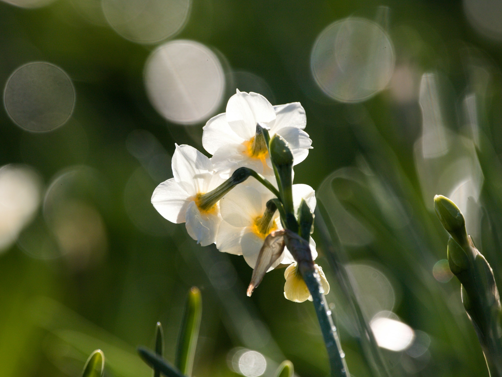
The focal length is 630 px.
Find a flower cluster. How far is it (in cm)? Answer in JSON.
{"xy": [235, 199], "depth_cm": 21.2}
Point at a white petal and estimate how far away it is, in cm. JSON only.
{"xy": [248, 113], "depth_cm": 21.4}
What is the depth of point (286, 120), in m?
0.217
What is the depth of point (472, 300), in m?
0.176
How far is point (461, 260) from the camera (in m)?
0.176
